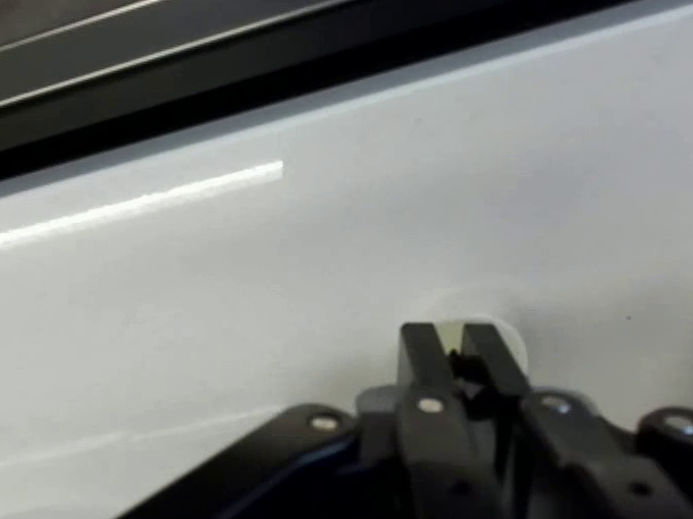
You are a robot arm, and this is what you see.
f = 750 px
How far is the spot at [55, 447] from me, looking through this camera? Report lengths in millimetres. 238
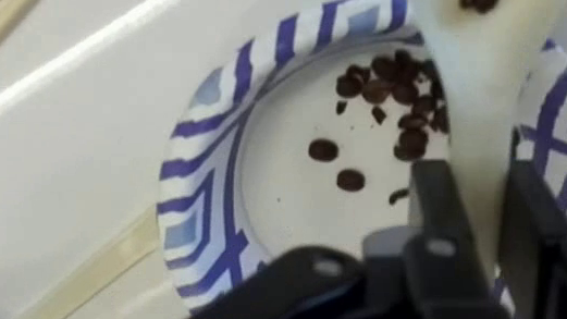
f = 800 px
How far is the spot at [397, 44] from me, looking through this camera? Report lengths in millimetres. 262
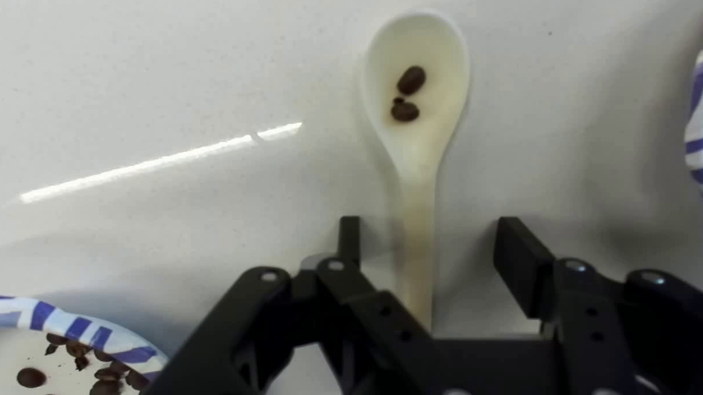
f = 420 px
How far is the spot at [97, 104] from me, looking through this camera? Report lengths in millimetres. 148
